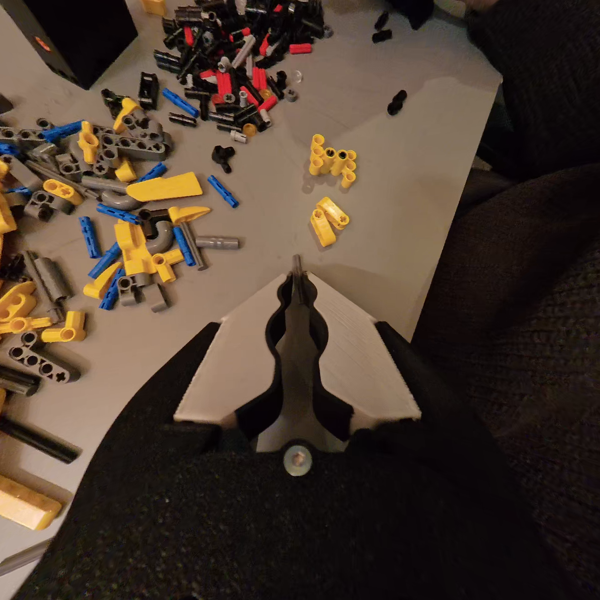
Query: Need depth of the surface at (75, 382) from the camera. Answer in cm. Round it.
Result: 13 cm.
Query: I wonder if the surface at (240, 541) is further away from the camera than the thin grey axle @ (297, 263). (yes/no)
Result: No.
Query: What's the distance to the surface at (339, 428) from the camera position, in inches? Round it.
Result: 3 in.
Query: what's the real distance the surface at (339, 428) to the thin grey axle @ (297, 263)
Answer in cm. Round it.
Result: 10 cm.
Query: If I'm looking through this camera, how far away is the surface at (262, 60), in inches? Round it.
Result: 7 in.
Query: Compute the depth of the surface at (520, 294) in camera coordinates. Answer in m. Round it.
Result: 0.14 m.
